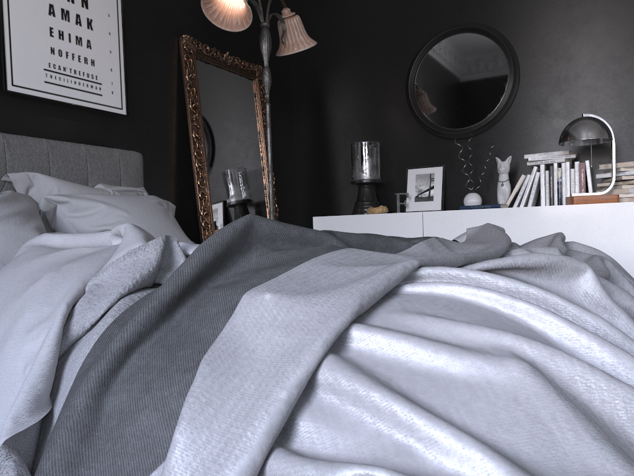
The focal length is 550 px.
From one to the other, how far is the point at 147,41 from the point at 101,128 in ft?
2.46

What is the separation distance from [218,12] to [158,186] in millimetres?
1178

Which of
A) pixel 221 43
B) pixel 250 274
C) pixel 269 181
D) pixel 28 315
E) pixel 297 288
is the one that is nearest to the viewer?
pixel 297 288

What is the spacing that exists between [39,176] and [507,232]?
2.87 m

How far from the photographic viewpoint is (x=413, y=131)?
4.71m

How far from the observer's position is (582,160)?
4.09 m

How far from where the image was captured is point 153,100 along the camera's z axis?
3.68m

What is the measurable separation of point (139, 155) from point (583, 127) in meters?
2.78

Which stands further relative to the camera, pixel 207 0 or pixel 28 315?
pixel 207 0

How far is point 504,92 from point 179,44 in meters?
2.49

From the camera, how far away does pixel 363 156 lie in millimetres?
4622

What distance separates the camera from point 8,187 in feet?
8.60

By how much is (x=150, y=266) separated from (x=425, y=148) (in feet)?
12.3

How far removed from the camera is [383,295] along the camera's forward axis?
3.05ft

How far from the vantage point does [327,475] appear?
1.96ft

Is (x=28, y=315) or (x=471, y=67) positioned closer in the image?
(x=28, y=315)

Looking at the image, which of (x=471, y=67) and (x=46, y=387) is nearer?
(x=46, y=387)

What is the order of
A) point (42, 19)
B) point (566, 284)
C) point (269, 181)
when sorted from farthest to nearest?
point (269, 181) > point (42, 19) > point (566, 284)

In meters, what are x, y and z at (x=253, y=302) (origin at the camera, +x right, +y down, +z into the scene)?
(-0.10, 0.09, 0.90)

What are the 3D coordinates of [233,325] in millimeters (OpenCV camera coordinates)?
(-134, 123, 881)

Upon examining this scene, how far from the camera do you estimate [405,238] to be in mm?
2026

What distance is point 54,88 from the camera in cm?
298

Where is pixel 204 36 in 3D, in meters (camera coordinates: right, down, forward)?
(-0.85, -1.60, 4.14)
